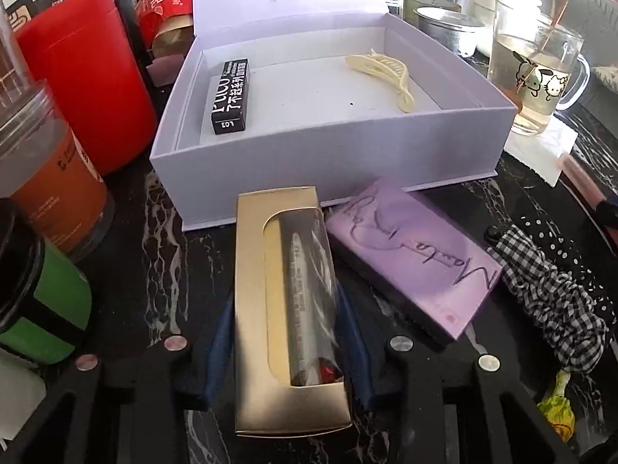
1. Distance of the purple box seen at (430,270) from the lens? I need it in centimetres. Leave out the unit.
13.1
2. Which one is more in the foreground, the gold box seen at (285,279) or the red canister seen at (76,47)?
gold box
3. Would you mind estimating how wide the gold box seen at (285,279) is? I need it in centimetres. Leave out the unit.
3.1
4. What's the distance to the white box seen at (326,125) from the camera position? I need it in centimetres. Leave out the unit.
14.1
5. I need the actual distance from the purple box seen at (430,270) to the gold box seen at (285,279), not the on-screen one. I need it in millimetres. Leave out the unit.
78
